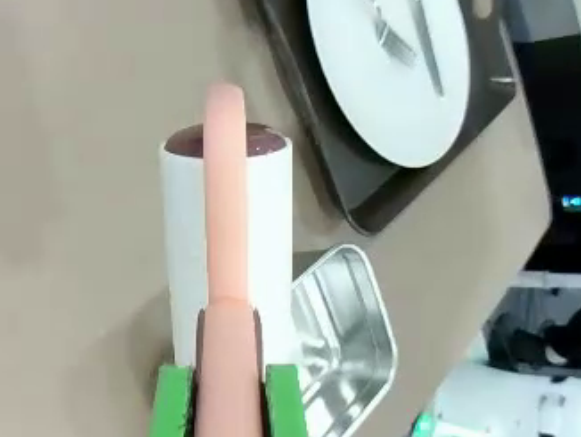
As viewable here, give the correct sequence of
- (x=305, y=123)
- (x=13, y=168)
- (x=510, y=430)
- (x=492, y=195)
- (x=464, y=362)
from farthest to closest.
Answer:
(x=464, y=362)
(x=510, y=430)
(x=492, y=195)
(x=305, y=123)
(x=13, y=168)

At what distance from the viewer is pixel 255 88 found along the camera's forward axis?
46.9 cm

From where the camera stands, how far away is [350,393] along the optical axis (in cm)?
48.4

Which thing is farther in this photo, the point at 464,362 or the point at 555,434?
the point at 464,362

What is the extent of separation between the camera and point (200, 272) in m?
0.19

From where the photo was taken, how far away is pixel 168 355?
402mm

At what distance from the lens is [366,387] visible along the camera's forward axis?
48.2cm

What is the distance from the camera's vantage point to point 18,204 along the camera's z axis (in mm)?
333

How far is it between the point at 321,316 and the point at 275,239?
31.7 cm

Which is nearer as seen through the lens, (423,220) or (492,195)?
(423,220)

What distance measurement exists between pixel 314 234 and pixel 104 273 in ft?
0.62

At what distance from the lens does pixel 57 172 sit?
352 millimetres

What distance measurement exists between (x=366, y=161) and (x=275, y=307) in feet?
1.24

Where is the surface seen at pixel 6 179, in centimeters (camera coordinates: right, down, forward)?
(-15.4, -2.2, 32.9)

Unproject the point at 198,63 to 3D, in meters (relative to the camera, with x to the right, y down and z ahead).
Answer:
(-0.061, -0.106, 0.431)

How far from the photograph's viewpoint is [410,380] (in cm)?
60.0

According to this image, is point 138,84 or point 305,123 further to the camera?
point 305,123

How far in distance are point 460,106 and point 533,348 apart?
199.2 centimetres

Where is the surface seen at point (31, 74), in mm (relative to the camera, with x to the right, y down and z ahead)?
(-145, -83, 340)

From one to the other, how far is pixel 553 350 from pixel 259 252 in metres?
2.41

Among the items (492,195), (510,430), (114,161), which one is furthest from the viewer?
(510,430)

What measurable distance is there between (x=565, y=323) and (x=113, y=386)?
2.29 meters

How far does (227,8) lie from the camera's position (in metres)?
0.45
